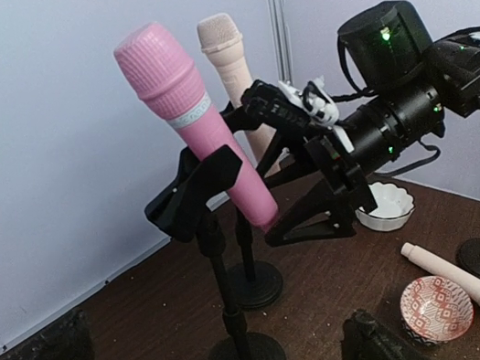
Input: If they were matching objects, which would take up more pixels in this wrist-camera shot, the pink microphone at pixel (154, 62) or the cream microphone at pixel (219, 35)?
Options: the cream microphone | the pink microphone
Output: the pink microphone
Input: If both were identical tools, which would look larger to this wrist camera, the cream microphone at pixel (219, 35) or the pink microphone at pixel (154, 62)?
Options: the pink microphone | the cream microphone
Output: the pink microphone
